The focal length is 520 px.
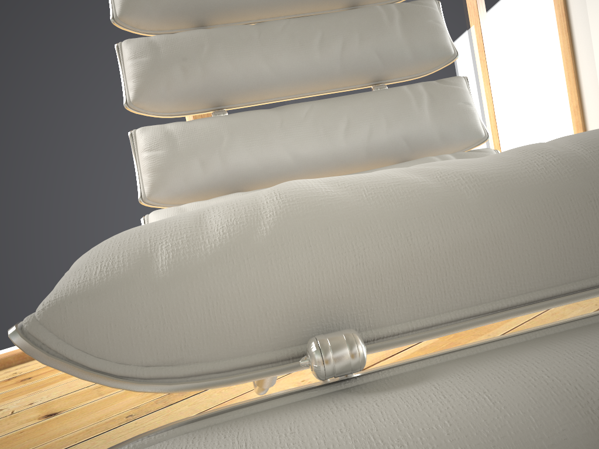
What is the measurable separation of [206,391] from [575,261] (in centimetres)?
93

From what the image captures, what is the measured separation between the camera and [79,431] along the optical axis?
0.99m

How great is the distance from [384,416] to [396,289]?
72 mm

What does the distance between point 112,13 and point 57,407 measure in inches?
33.2

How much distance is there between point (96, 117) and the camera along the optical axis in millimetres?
1772

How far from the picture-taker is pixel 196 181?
0.76 m

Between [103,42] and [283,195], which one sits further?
[103,42]

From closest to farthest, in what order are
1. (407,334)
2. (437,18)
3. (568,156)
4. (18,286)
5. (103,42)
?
(407,334)
(568,156)
(437,18)
(18,286)
(103,42)

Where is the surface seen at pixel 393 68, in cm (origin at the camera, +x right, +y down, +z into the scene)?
(16, -24, 88)

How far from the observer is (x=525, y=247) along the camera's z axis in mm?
275

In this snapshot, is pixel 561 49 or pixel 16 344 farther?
pixel 561 49

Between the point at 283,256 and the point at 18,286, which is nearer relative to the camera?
the point at 283,256

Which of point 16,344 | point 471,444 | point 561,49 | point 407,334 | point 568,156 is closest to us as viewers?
point 471,444

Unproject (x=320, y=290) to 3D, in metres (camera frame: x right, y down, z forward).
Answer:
(0.01, 0.04, 0.26)

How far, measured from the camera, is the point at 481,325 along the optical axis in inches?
10.5

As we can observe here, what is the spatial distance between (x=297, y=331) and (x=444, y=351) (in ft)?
0.24

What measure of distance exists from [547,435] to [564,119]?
3.78 m

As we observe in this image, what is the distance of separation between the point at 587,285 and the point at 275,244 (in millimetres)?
169

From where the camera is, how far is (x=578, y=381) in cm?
21

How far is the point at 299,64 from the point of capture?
2.74 ft

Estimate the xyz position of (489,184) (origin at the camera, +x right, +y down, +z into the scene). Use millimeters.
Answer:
(106, -14, 289)

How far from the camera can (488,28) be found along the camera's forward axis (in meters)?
3.03

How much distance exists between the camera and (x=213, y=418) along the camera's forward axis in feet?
0.74
